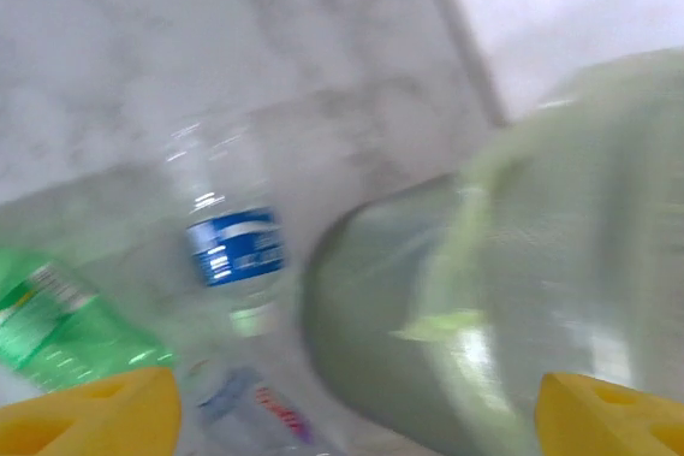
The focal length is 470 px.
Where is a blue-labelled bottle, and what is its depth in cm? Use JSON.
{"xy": [237, 247], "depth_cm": 31.8}
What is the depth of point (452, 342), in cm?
23.1
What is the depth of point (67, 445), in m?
0.064
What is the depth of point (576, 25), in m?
0.491
